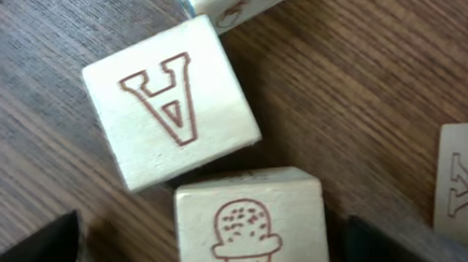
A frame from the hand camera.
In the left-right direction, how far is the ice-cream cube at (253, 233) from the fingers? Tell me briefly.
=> 0.4 in right.
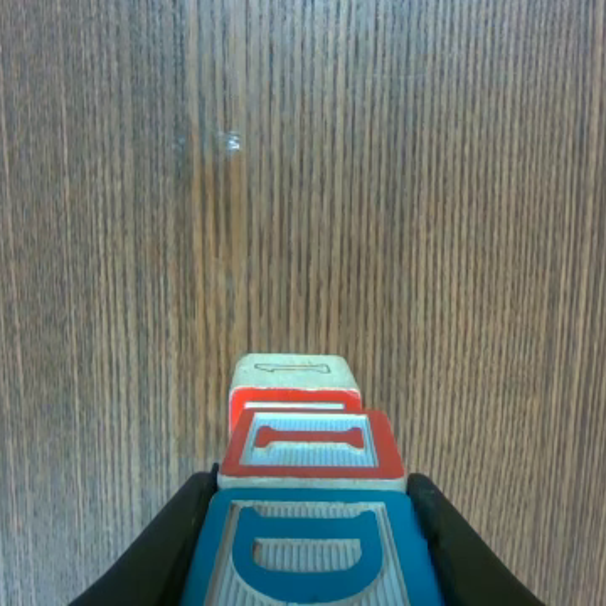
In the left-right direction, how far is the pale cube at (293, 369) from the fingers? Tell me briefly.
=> 0.2 in left.
